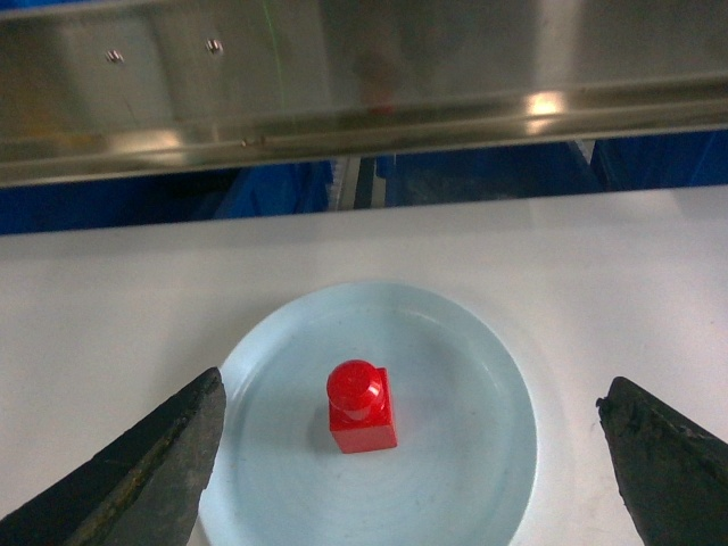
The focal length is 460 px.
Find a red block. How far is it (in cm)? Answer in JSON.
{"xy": [357, 387], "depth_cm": 22.3}
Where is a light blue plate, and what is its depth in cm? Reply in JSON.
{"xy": [453, 486], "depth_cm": 24.1}
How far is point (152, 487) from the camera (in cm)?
7.2
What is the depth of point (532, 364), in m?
0.284
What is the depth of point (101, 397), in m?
0.306
